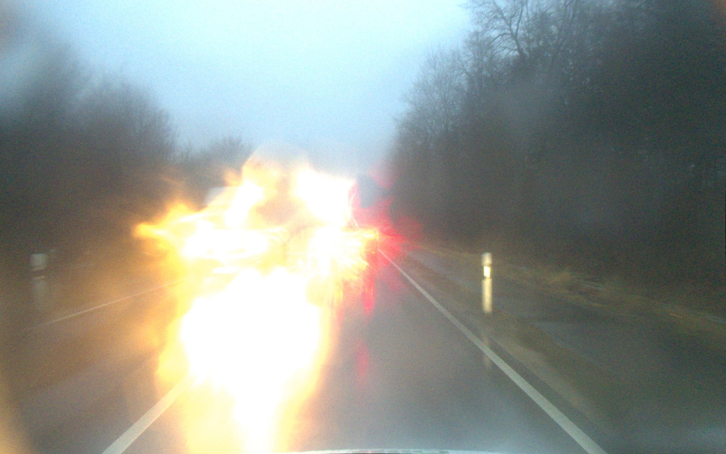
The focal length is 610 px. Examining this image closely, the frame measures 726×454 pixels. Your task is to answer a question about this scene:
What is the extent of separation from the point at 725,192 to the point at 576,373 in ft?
43.4

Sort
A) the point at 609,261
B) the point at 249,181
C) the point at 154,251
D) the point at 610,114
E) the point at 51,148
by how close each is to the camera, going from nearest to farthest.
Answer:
the point at 249,181 < the point at 51,148 < the point at 610,114 < the point at 609,261 < the point at 154,251

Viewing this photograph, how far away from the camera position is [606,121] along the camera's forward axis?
78.5 feet

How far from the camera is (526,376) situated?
635 cm

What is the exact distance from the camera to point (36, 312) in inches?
438

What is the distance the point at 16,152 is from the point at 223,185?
6514 mm

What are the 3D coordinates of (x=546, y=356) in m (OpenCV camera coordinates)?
(2.22, 1.59, 7.64)

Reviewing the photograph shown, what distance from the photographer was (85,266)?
11.4 m

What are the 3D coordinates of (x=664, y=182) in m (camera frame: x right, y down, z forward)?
(10.69, -1.43, 22.12)

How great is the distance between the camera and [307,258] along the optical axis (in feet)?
69.6

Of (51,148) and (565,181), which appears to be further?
(565,181)

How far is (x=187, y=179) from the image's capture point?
1431 inches

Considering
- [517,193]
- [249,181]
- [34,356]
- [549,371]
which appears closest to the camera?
[549,371]

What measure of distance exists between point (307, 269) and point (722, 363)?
14533mm

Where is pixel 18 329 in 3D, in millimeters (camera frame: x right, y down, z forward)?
(-5792, 1668, 10091)

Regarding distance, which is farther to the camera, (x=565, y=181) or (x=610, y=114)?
(x=565, y=181)

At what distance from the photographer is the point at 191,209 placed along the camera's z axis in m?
35.4

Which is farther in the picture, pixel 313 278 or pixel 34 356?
pixel 313 278

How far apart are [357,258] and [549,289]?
24.0ft

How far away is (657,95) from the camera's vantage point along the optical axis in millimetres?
23092

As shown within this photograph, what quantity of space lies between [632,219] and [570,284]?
23.8 feet

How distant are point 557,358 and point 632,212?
1870cm

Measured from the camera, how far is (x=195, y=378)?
20.3 ft
